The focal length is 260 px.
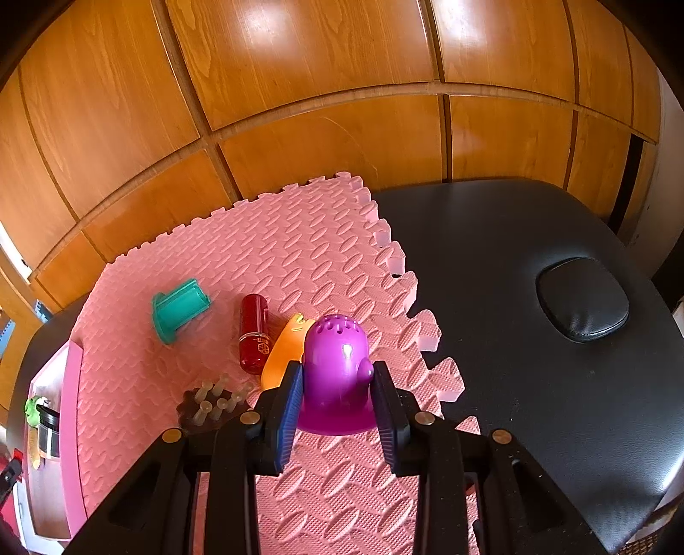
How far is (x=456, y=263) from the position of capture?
265 mm

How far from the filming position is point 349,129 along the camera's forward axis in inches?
14.09

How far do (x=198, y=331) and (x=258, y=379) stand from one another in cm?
9.8

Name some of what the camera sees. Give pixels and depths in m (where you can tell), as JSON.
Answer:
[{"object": "black padded table", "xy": [535, 342], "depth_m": 0.190}, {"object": "round cushion", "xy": [584, 299]}, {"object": "pink foam mat", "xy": [299, 265], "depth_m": 0.274}, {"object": "teal cup", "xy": [180, 308], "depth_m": 0.234}, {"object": "dark red cylinder", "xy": [253, 333], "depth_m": 0.196}]

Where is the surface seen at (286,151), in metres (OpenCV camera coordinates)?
(-0.082, -0.238, 0.374)

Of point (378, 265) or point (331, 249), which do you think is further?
point (331, 249)

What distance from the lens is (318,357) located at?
0.358 ft

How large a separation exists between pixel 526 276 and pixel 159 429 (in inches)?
15.94

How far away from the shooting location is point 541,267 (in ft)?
0.796

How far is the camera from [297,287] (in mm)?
254

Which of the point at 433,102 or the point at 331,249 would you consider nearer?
the point at 331,249

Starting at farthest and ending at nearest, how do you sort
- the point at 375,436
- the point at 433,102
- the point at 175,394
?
the point at 433,102
the point at 175,394
the point at 375,436

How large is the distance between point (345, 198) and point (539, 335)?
0.295 m

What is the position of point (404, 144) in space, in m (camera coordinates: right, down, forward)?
(0.115, -0.262, 0.383)

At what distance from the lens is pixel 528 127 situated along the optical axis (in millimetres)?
337

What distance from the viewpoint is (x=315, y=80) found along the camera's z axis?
29.2 cm

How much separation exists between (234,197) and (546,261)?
0.494 m

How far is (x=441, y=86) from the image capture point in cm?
30.2
